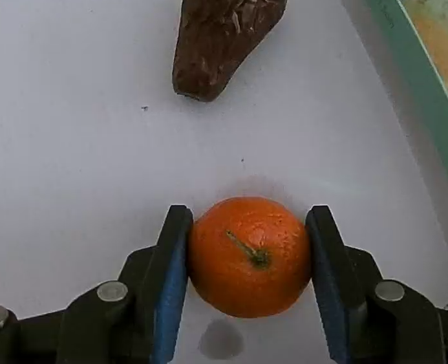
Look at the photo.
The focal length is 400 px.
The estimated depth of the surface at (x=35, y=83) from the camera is 14.4 cm.
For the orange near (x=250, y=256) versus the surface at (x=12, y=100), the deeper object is the surface at (x=12, y=100).
